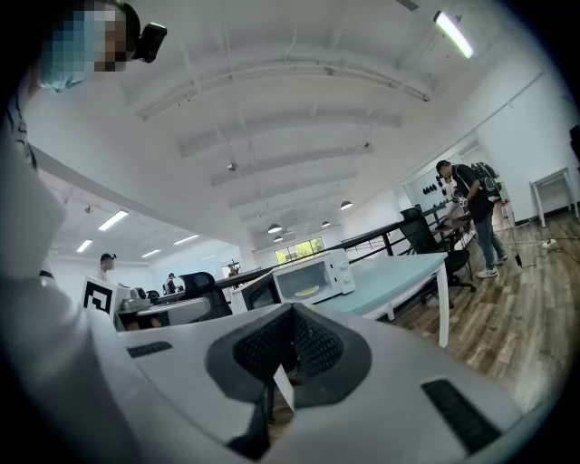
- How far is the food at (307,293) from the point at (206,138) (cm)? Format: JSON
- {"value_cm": 315.0}
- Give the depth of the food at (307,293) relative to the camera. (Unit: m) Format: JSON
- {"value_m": 0.777}
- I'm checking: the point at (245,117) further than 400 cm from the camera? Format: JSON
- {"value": false}
